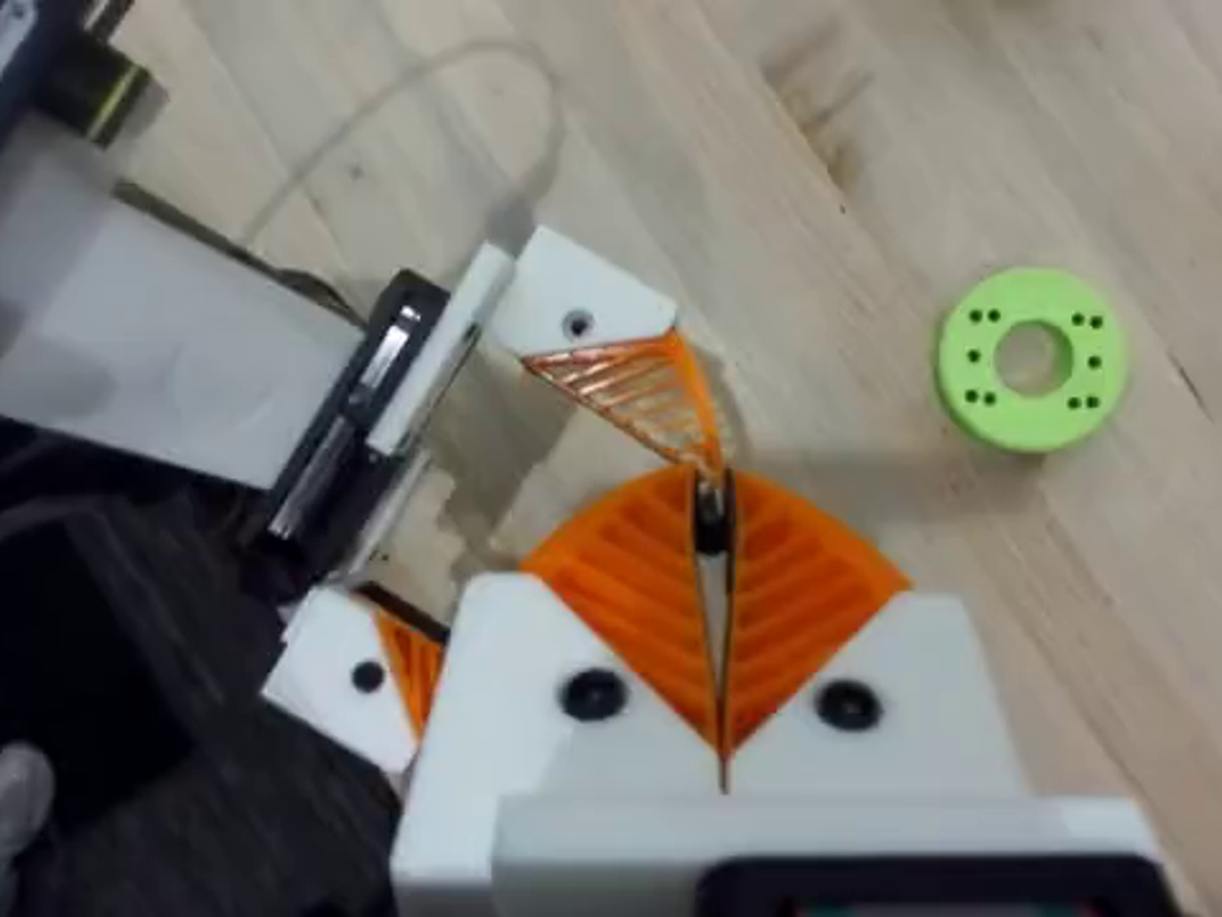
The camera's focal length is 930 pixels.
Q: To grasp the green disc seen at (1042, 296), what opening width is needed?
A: About 3.6 inches.
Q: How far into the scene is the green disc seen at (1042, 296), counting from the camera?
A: About 17.6 inches.
